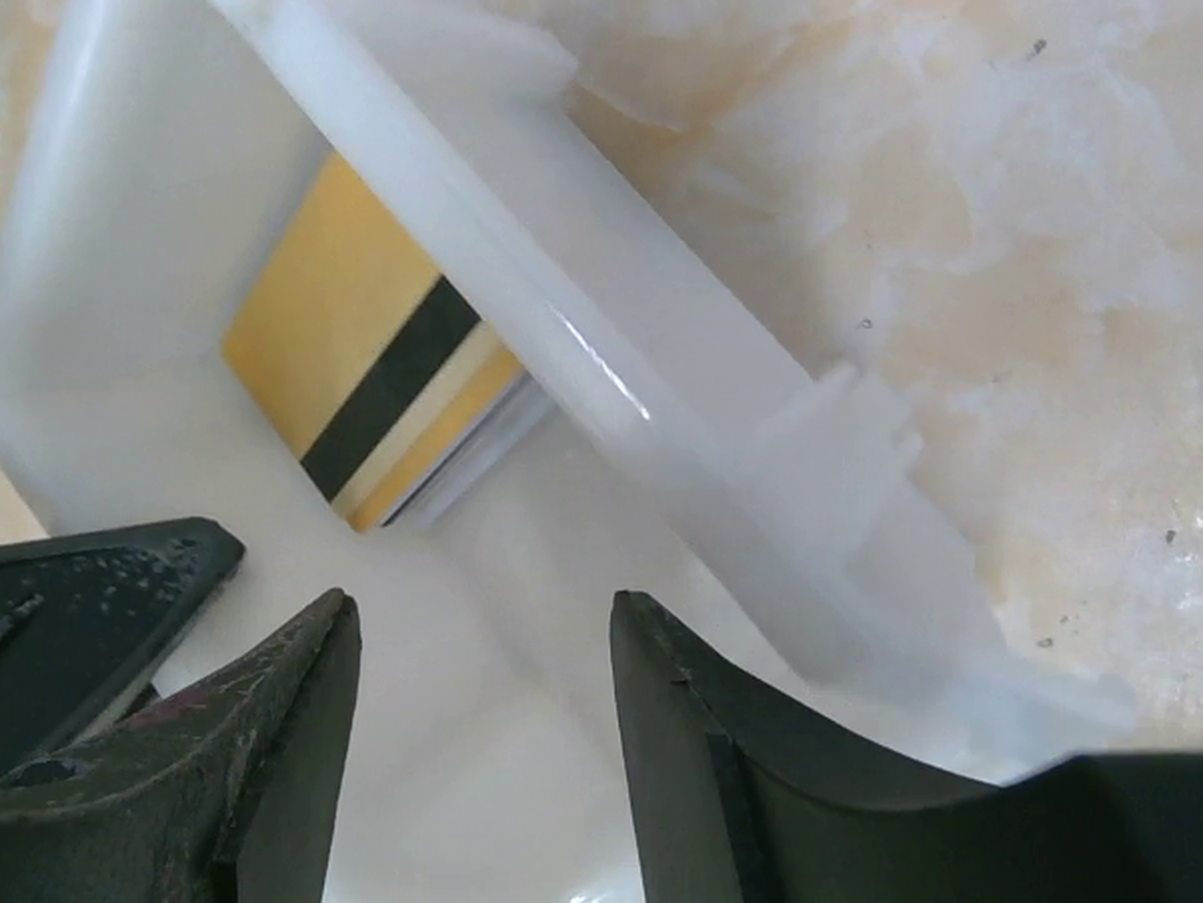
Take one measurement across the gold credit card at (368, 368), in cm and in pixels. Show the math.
Physical size ≈ 5.5 cm
Opposite edges: (270, 256), (446, 456)
Apparent size = √((446 − 270)² + (456 − 256)²) = 266 px
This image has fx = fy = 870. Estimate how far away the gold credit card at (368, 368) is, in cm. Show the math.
Depth = focal length × physical size ÷ apparent size = 870 × 5.5 ÷ 266 = 18.0 cm
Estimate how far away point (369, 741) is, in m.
0.183
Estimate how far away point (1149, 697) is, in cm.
16.2
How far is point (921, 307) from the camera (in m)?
0.168
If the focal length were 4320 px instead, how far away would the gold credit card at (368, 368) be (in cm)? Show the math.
Depth = focal length × physical size ÷ apparent size = 4320 × 5.5 ÷ 266 = 89.3 cm
